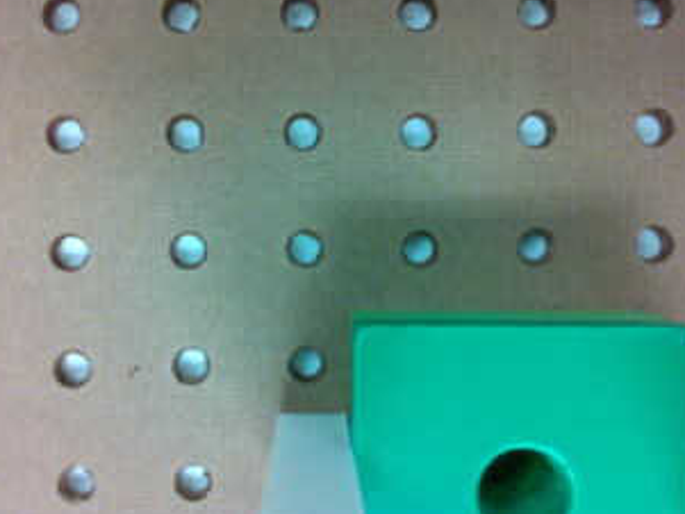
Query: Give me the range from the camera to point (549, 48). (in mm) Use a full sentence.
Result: From where the picture was taken, point (549, 48) is about 151 mm away.
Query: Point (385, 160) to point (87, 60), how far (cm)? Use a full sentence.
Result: The distance from point (385, 160) to point (87, 60) is 7 cm.
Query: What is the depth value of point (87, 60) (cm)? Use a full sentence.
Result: Point (87, 60) lies at roughly 15 cm from the camera.
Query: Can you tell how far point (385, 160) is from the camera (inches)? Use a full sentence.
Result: The distance between the lens and point (385, 160) is 6 in.
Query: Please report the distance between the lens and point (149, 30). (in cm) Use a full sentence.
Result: From where the picture was taken, point (149, 30) is about 15 cm away.
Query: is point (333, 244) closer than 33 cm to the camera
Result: Yes
